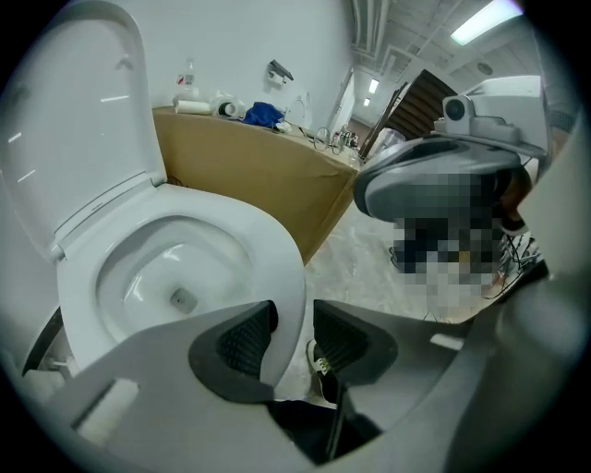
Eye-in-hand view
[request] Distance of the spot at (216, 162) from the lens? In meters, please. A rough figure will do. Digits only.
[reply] 0.27
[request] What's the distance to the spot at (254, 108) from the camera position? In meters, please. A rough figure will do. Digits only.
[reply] 0.33
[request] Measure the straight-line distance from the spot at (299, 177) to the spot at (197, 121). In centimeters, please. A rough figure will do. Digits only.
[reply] 28
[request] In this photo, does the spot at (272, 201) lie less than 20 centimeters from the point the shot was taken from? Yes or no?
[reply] No.
